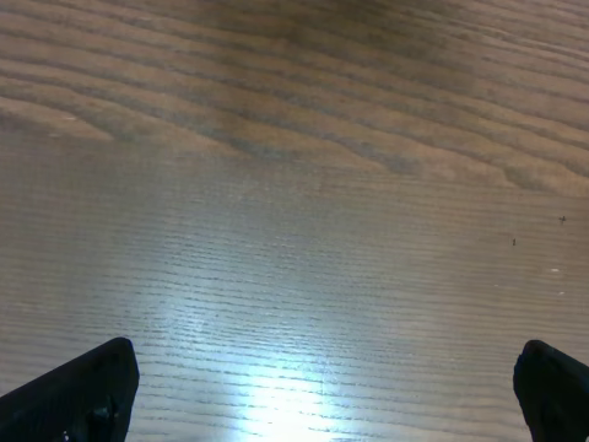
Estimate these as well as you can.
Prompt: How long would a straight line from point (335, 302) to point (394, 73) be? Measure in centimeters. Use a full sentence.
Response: From point (335, 302) to point (394, 73) it is 14.7 cm.

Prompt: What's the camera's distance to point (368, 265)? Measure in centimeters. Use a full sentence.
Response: Point (368, 265) lies at roughly 25.2 cm from the camera.

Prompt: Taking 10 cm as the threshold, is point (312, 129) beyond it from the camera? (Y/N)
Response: Y

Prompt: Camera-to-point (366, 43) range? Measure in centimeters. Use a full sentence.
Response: Point (366, 43) has a depth from the camera of 23.4 cm.

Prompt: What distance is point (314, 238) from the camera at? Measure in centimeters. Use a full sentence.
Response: Point (314, 238) is at a depth of 24.8 cm.

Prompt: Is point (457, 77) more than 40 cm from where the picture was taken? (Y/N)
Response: N

